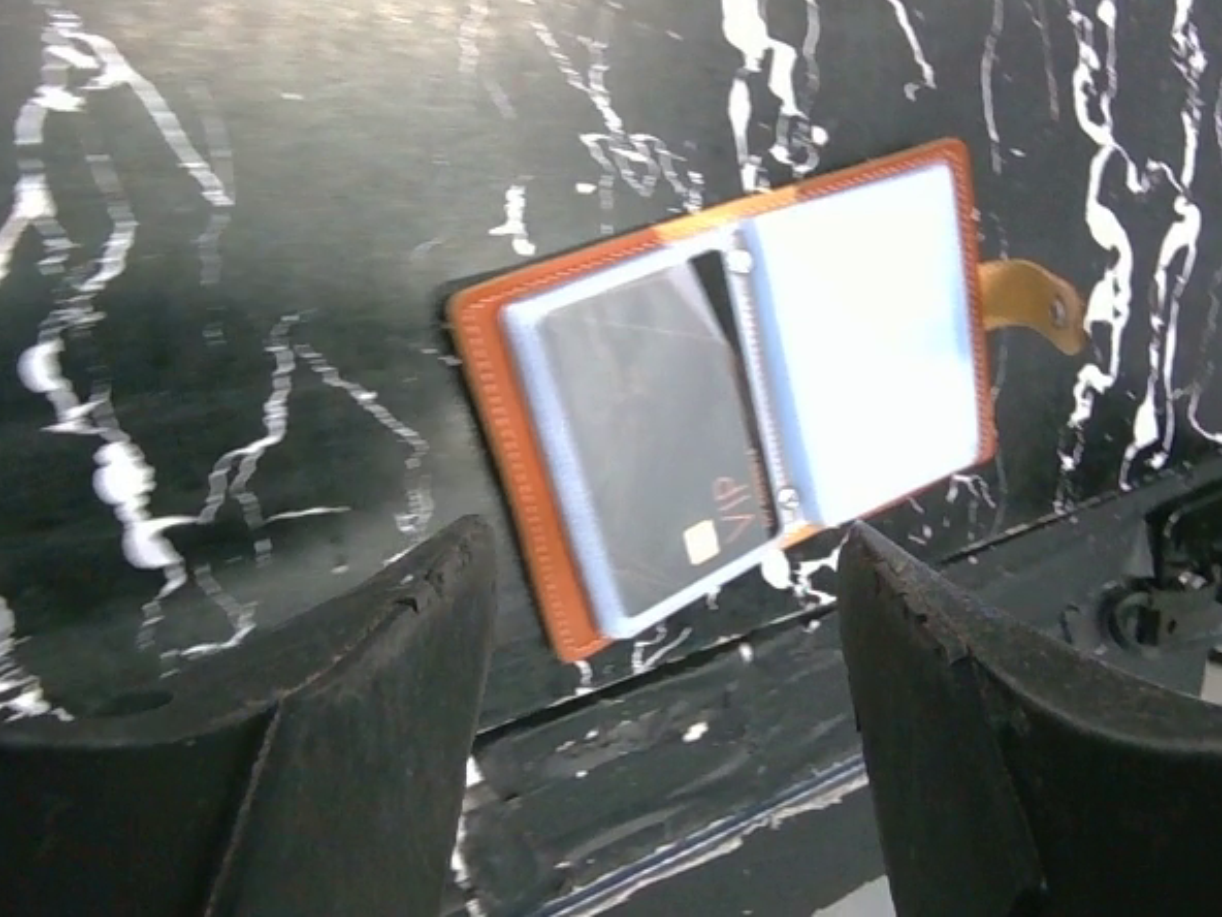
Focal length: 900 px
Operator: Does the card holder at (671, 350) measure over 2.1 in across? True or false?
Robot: True.
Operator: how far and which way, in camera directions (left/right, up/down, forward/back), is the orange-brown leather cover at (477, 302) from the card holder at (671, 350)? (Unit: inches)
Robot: Left 1.7 in, then up 0.4 in, then back 0.8 in.
